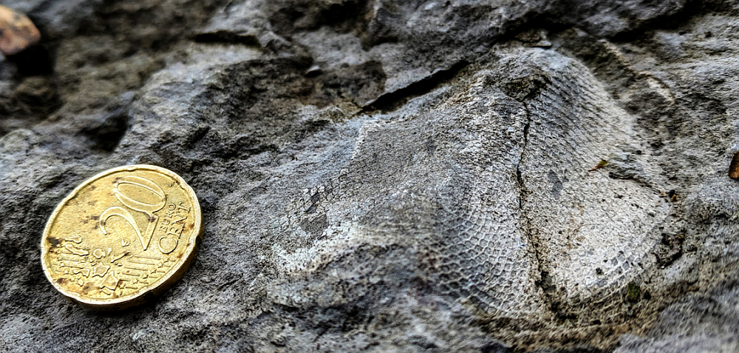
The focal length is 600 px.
the coin rim at 165,278 distance from viewpoint (inches): 3
the gold coloured coin at 121,237 depth (from camera) (inches): 3
the gold coloured coin at 121,237 width (inches): 1
